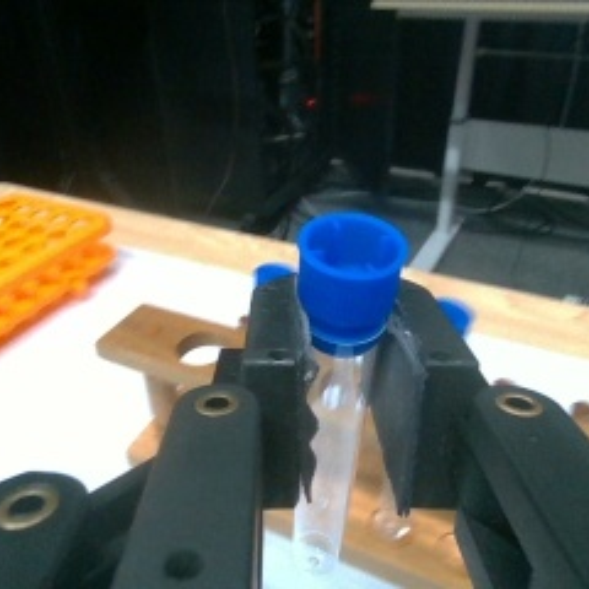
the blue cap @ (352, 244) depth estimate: 3.2 inches
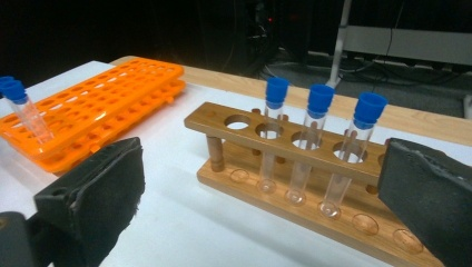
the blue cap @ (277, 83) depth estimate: 6.8 inches
